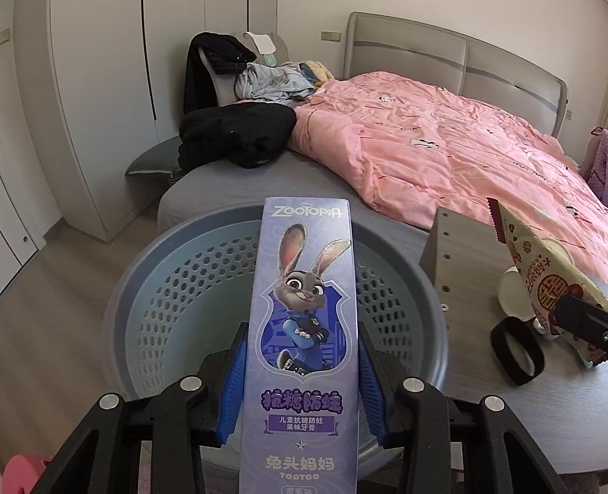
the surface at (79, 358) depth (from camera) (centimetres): 73.6
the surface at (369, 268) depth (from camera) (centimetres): 27.8
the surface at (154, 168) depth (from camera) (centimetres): 111.1
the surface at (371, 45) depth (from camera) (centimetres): 171.0
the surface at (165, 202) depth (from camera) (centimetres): 62.2
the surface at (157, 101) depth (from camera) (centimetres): 119.8
